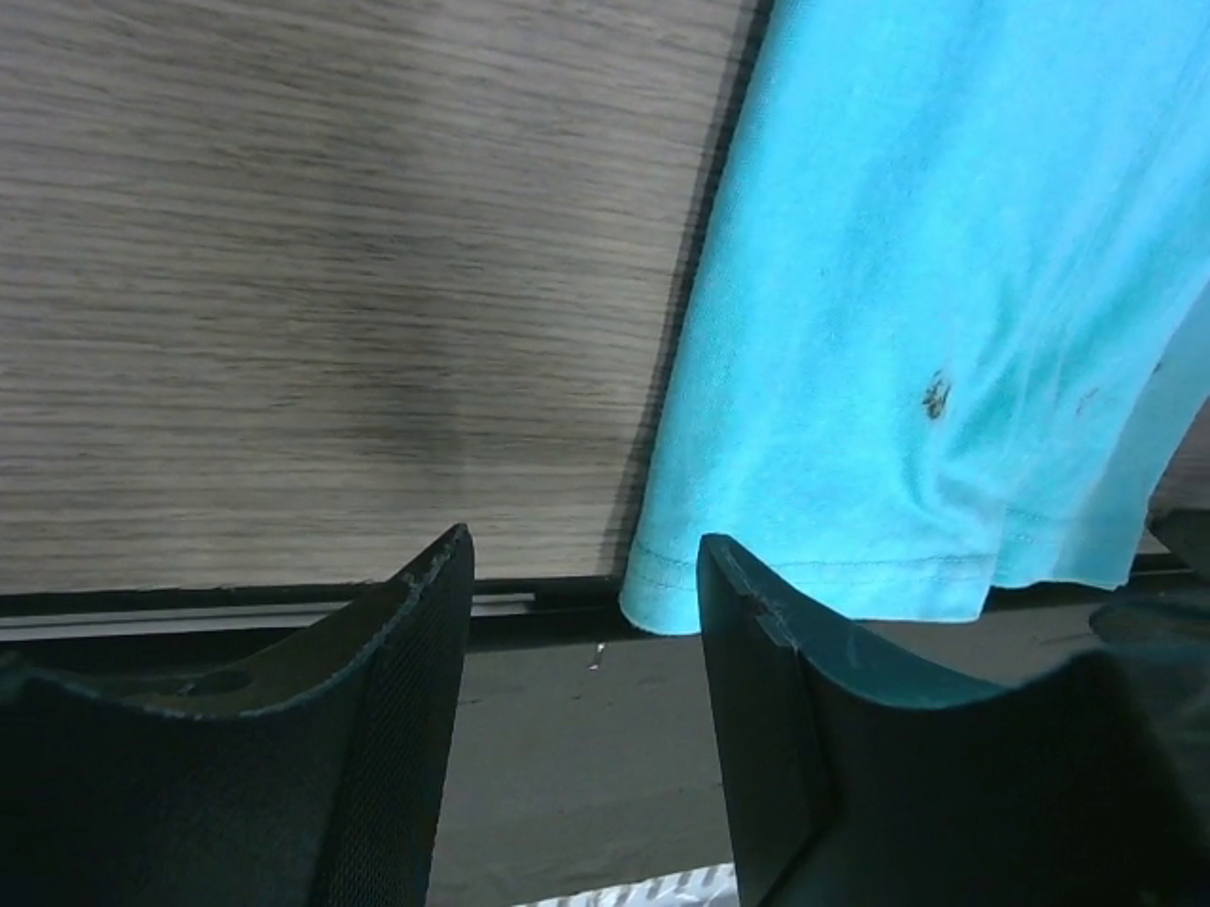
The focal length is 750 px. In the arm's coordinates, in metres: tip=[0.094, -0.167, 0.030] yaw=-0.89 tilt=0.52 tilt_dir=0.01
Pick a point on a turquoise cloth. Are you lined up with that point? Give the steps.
Turquoise cloth: at (938, 388)
Spot straight below the gripper: (560, 499)
Offset right in the picture ~ 0.096 m
Offset up in the picture ~ 0.018 m
Picture right, in the arm's axes = (cos(yaw), sin(yaw)) = (cos(-0.89), sin(-0.89)) = (0.629, -0.777)
Picture up, in the arm's axes = (-sin(yaw), cos(yaw)) = (0.777, 0.629)
Move = offset right * picture right + offset up * picture up = 0.096 * (0.629, -0.777) + 0.018 * (0.777, 0.629) = (0.074, -0.063) m
Target = tip + move = (0.094, -0.167) + (0.074, -0.063) = (0.168, -0.230) m
Distance to move = sqrt(0.074**2 + (-0.063)**2) = 0.097 m
Lined up (within 0.02 m)? 0.097 >= 0.02, so no
